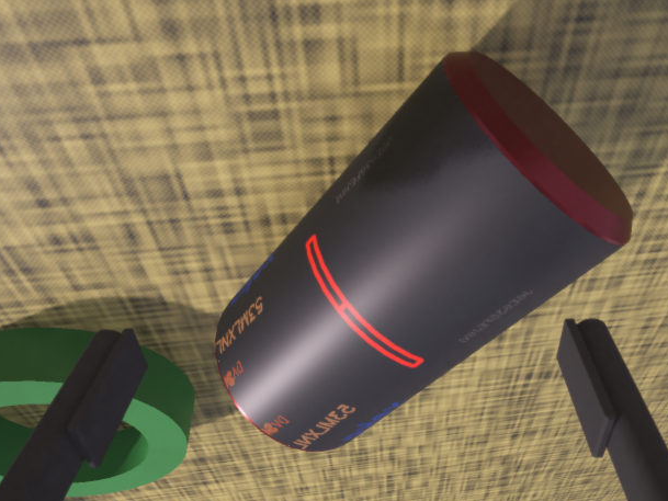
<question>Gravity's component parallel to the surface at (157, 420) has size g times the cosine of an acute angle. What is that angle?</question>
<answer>90°</answer>
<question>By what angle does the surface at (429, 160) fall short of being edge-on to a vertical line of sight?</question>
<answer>27°</answer>
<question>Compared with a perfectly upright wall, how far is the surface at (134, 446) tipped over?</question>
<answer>0°</answer>
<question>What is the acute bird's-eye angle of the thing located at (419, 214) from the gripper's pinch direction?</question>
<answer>50°</answer>
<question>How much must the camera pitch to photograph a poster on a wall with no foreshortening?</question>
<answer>44°</answer>
